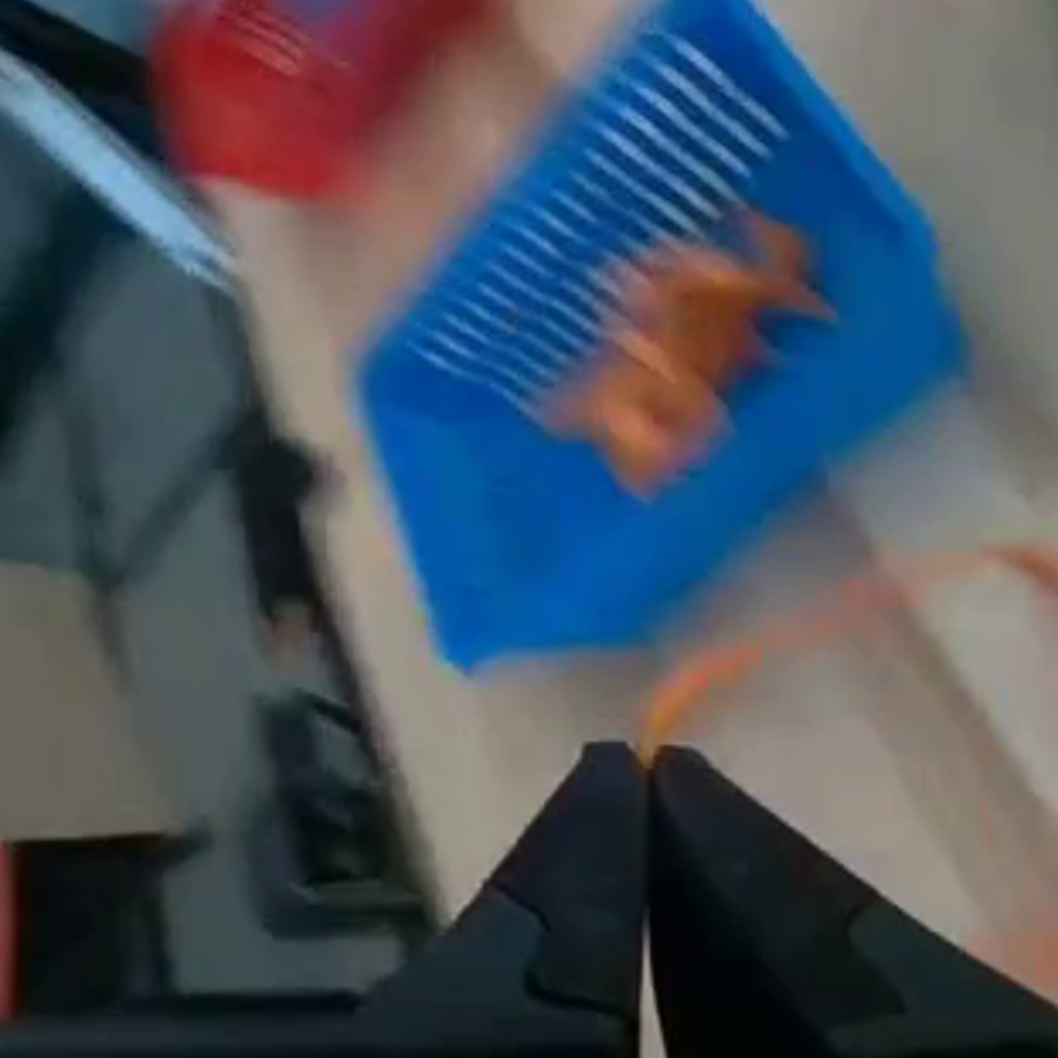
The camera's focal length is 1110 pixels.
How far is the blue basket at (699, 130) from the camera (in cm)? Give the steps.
Physical span ≈ 11.6 cm
Edge pixels: (490, 201), (764, 522)
Apparent span = sqrt((764 - 490)^2 + (522 - 201)^2) = 422 px
Depth = focal length * physical span / apparent span = 1110 * 11.6 / 422 = 30.5 cm
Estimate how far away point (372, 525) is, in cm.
41.7
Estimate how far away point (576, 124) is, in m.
0.28
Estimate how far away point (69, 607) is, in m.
2.52
